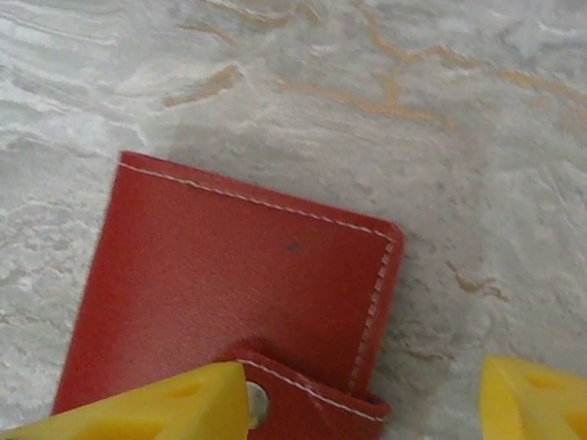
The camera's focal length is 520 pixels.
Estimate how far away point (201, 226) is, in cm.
12.5
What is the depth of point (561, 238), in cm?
12.1
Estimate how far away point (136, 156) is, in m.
0.130
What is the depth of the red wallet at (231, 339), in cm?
13.1
